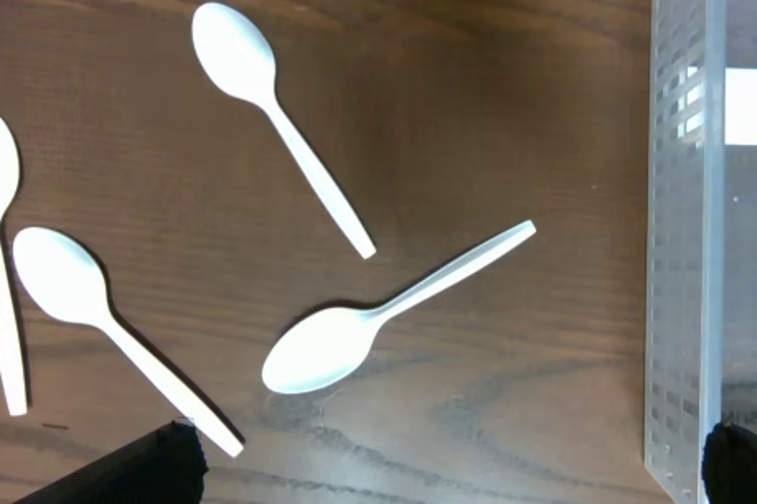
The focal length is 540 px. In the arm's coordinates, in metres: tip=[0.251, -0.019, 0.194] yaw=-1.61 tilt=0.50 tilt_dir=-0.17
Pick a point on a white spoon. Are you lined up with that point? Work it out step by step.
White spoon: pixel (60, 272)
Where the gripper would land: (419, 339)
Offset right in the picture ≈ -0.195 m
Offset up in the picture ≈ 0.034 m
Picture right, in the arm's axes = (cos(yaw), sin(yaw)) = (cos(-1.61), sin(-1.61)) = (-0.039, -0.999)
Picture up, in the arm's axes = (-sin(yaw), cos(yaw)) = (0.999, -0.039)
Move = offset right × picture right + offset up × picture up = -0.195 × (-0.039, -0.999) + 0.034 × (0.999, -0.039) = (0.042, 0.193) m
Target = tip + move = (0.251, -0.019) + (0.042, 0.193) = (0.293, 0.174) m
Distance to move = √(0.042² + 0.193²) = 0.198 m
Lined up (within 0.02 m)? 0.198 ≥ 0.02, so no
